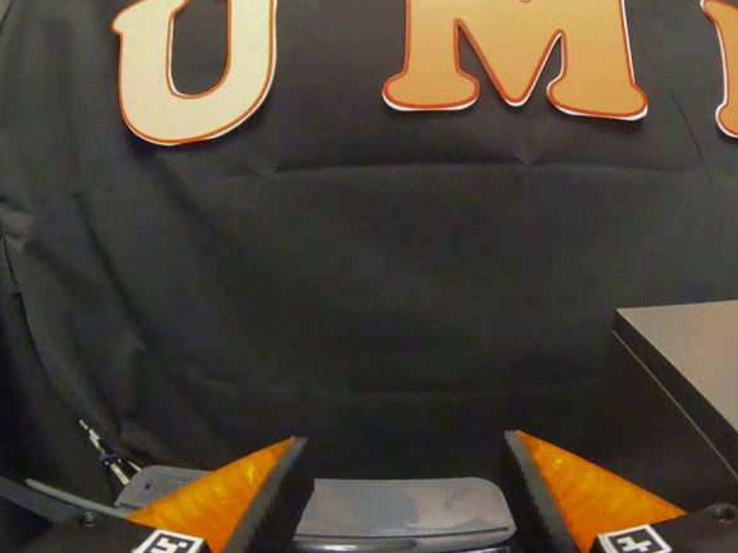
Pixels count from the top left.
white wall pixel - White wall not found
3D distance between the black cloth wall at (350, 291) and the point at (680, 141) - 53.5 cm
